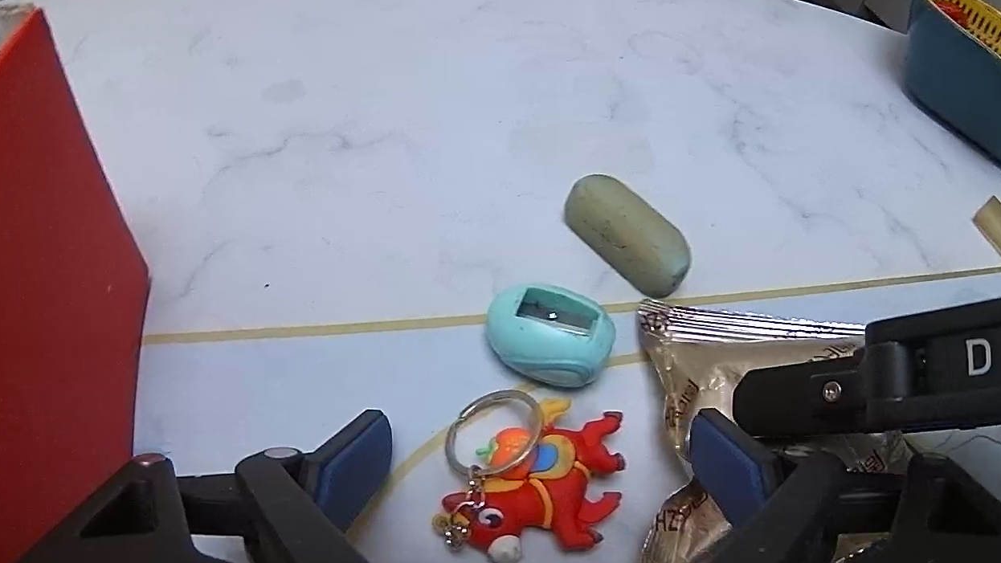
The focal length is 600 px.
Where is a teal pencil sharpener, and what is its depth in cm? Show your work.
Position in the image: (549, 334)
Endpoints: (487, 311), (608, 357)
Size in pixels = √((608 − 487)² + (357 − 311)²) = 129 px
Physical size ≈ 3.9 cm
Distance = focal length × physical size / size in pixels = 600 × 3.9 / 129 = 18.1 cm
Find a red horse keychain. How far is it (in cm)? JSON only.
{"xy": [531, 483], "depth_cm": 15.4}
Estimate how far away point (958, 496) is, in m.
0.073
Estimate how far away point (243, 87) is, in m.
0.254
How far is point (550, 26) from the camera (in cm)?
32.5
